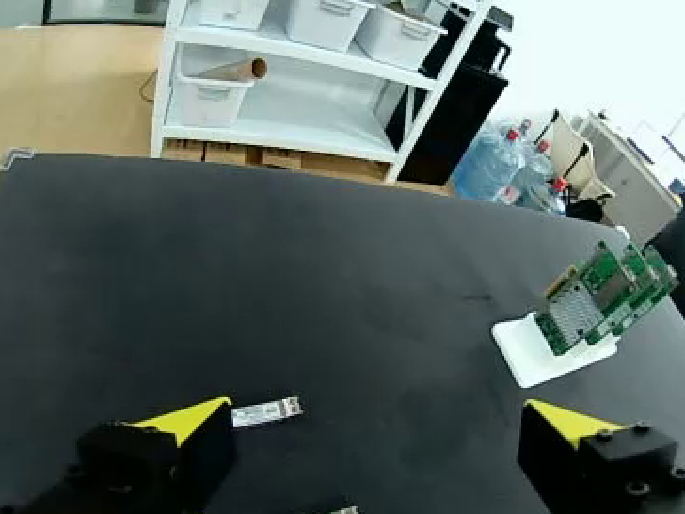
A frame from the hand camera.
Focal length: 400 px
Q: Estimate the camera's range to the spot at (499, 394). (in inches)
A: From where the picture was taken, the spot at (499, 394) is about 13.6 inches away.
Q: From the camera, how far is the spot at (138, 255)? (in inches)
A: From the lens, the spot at (138, 255) is about 12.2 inches away.
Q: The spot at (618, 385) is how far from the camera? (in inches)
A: From the lens, the spot at (618, 385) is about 16.4 inches away.
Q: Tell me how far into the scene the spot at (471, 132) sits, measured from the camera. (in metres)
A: The range from the camera to the spot at (471, 132) is 1.900 metres.
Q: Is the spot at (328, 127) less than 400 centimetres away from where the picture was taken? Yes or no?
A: yes
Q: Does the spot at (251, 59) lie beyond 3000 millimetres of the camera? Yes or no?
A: no
